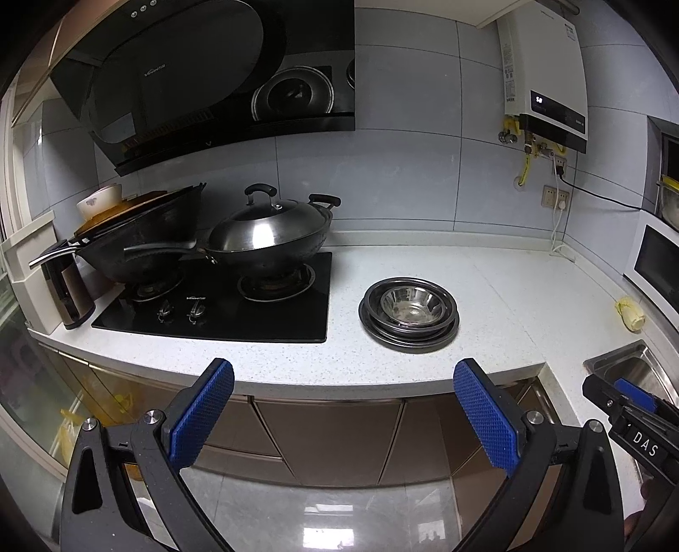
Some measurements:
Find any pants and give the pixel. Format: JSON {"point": null}
Please tell me the depth of the table at (509, 297) as seen from the camera. Use cm. Format: JSON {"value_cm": 56.2}
Taking depth into account, what's the distance between the spot at pixel (329, 457) and the stove at (221, 306), in cm? Format: JSON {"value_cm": 47.2}
Identify the one closer to the camera: the spot at pixel (442, 108) or the bowl at (410, 307). Format: JSON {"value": "bowl at (410, 307)"}
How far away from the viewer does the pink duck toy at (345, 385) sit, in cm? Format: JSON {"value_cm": null}
Give a pixel on any plates, and its distance along the optical axis in cm. Format: JSON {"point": [412, 346], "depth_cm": 42.7}
